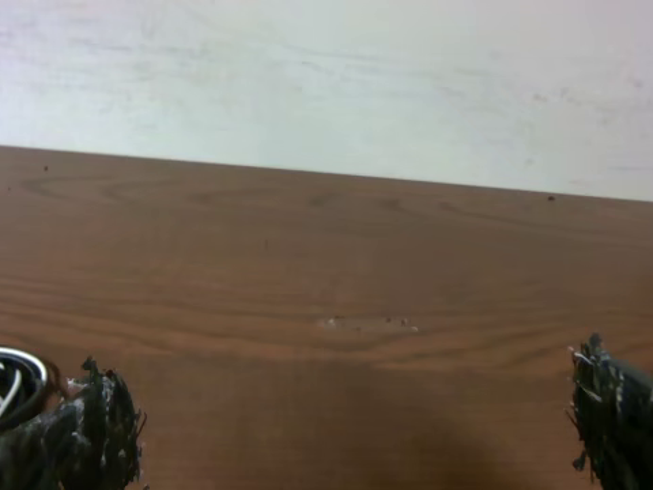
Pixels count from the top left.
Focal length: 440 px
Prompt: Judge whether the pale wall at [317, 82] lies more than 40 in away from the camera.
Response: nope

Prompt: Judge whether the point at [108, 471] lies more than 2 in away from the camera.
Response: yep

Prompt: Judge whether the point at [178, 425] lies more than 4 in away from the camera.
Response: yep

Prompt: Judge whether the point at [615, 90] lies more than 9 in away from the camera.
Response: yep

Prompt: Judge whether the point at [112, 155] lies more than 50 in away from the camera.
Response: nope

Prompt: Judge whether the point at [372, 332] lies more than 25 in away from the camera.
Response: nope

